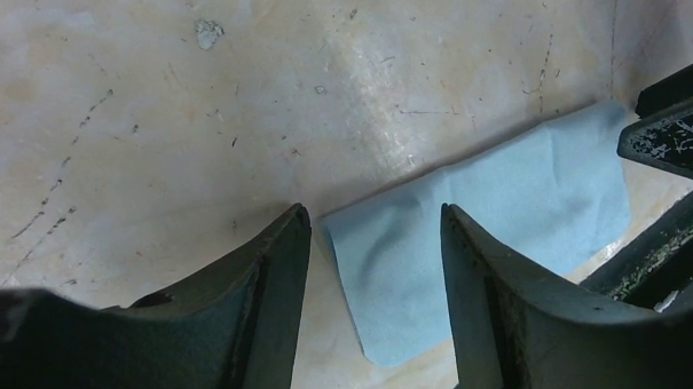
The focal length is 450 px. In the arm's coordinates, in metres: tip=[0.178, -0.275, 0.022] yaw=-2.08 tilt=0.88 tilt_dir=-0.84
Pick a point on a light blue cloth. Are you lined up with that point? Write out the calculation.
Light blue cloth: pixel (545, 191)
Where the gripper would land if lowered vertically: (368, 212)
Gap right in the image ≈ 0.082 m
Gap up in the image ≈ 0.002 m
Image right, in the arm's axes = (cos(yaw), sin(yaw)) = (cos(-2.08), sin(-2.08)) = (-0.487, -0.873)
Image up, in the arm's axes = (-sin(yaw), cos(yaw)) = (0.873, -0.487)
Move = gap right × image right + gap up × image up = 0.082 × (-0.487, -0.873) + 0.002 × (0.873, -0.487) = (-0.038, -0.073) m
New position = tip + move = (0.178, -0.275) + (-0.038, -0.073) = (0.140, -0.348) m
Distance to move = √((-0.038)² + (-0.073)²) = 0.082 m
Lined up (within 0.02 m)? 0.082 ≥ 0.02, so no
